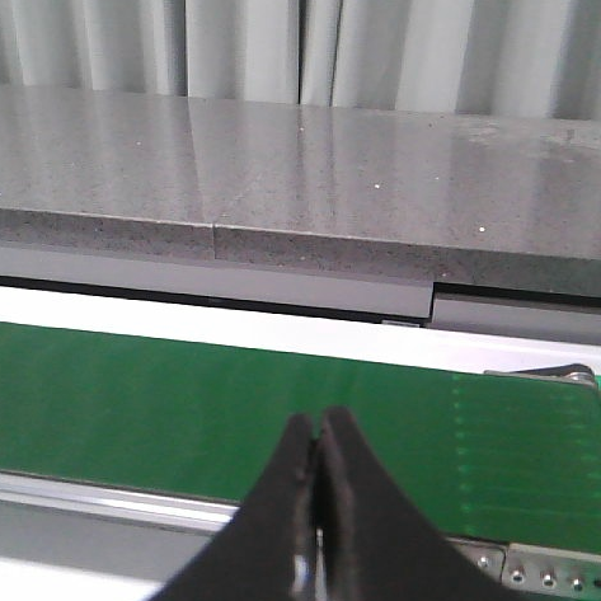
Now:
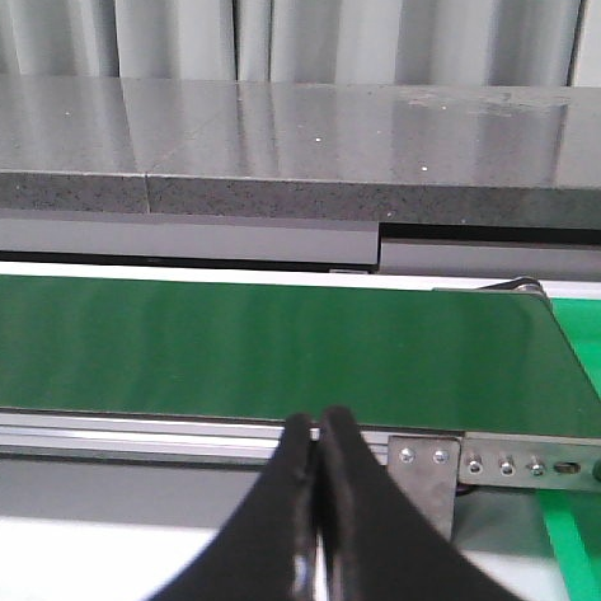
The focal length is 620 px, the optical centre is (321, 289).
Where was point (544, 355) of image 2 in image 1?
[591, 457]
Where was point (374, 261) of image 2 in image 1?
[426, 314]
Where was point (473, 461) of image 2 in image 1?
[516, 571]
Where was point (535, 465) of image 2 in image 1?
[575, 580]
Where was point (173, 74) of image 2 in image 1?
[238, 93]
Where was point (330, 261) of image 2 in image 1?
[384, 312]
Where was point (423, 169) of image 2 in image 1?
[480, 230]
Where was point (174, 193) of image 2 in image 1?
[239, 243]
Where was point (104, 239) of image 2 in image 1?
[171, 279]
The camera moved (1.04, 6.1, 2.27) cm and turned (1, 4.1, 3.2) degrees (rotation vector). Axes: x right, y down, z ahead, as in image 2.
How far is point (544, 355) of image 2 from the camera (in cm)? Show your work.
In image 1: (591, 457)
Lens distortion: small
Without the rotation = (591, 457) rotated by (-1, -4.1, -3.2) degrees = (550, 450)
Parallax in y = 450 - 355 = 95 px
Pixels from centre = 450 - 289 = 161 px
Depth = (focal length · move down - pixels from centre · move ahead) / parallax = (620 · 6.1 - 161 · 2.27) / 95 = (3782 - 365.47) / 95 = 3416.53 / 95 = 36.0 cm
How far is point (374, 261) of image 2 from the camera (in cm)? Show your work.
In image 1: (426, 314)
Lens distortion: small
Without the rotation = (426, 314) rotated by (-1, -4.1, -3.2) degrees = (382, 320)
Parallax in y = 320 - 261 = 59 px
Pixels from centre = 320 - 289 = 31 px
Depth = (focal length · move down - pixels from centre · move ahead) / parallax = (620 · 6.1 - 31 · 2.27) / 59 = (3782 - 70.37) / 59 = 3711.63 / 59 = 62.9 cm
